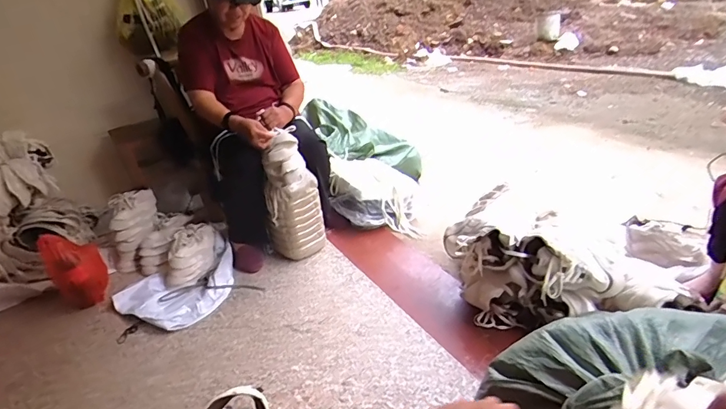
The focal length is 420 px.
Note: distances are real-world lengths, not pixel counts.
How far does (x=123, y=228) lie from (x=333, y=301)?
31.63 inches

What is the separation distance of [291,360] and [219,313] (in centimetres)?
33.8

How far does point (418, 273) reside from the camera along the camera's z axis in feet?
4.876

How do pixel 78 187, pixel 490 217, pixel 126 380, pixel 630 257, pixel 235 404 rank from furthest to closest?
pixel 78 187
pixel 630 257
pixel 490 217
pixel 126 380
pixel 235 404

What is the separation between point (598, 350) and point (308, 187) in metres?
1.010

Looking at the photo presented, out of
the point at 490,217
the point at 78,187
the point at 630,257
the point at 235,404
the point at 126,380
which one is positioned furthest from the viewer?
the point at 78,187

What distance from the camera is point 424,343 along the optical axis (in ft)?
3.791

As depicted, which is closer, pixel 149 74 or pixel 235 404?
pixel 235 404

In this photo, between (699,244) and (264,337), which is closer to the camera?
(264,337)

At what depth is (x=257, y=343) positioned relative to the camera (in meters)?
1.210

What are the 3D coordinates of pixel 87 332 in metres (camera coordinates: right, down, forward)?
(-0.864, 0.402, 1.328)

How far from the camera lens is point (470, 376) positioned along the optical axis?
3.402 feet

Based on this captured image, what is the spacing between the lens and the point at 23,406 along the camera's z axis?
1.116 meters

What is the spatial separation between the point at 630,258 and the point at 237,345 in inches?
53.96

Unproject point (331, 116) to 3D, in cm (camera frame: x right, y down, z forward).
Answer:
(-16.7, -47.0, 226.5)

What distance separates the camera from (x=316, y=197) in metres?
1.508

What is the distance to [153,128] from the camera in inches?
69.93

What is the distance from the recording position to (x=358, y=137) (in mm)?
2244

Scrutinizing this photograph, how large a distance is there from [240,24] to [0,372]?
1330mm

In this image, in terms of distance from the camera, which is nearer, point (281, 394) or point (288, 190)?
point (281, 394)

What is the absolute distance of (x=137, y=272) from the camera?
1.583 metres

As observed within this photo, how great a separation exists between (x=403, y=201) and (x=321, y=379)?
0.853 meters

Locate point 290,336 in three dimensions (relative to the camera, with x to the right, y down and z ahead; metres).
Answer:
(-0.209, 0.380, 1.224)
